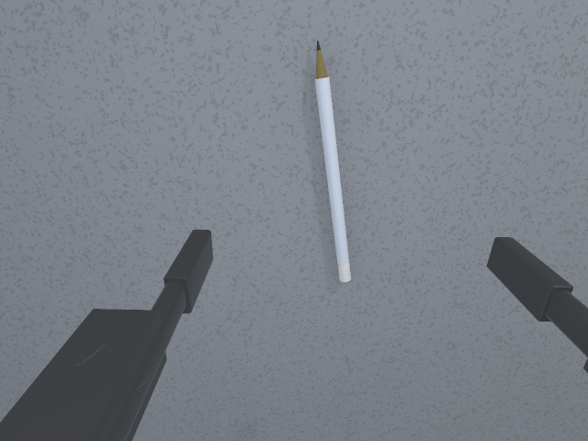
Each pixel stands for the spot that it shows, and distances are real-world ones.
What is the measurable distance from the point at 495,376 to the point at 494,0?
0.841ft

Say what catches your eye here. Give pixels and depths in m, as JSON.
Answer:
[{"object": "pen", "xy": [332, 165], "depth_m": 0.198}]

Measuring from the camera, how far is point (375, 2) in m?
0.173

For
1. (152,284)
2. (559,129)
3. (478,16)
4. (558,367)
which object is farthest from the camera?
(558,367)

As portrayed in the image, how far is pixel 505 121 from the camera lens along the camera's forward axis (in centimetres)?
19.6

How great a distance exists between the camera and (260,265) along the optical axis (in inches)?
9.15

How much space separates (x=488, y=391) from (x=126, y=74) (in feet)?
1.105

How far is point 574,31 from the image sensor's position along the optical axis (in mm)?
178

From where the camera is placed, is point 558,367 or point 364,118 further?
point 558,367

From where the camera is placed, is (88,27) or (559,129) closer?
(88,27)

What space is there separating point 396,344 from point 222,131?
194 mm

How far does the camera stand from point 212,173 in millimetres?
207

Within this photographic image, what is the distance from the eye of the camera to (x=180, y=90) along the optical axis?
0.620 feet

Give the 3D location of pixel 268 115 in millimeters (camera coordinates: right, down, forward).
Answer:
(-14, -58, 194)

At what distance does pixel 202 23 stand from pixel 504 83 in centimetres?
16.1

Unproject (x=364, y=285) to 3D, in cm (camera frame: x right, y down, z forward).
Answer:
(4.8, 4.4, 23.9)

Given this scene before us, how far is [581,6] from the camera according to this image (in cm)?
17.4

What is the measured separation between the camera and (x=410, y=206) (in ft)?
0.708
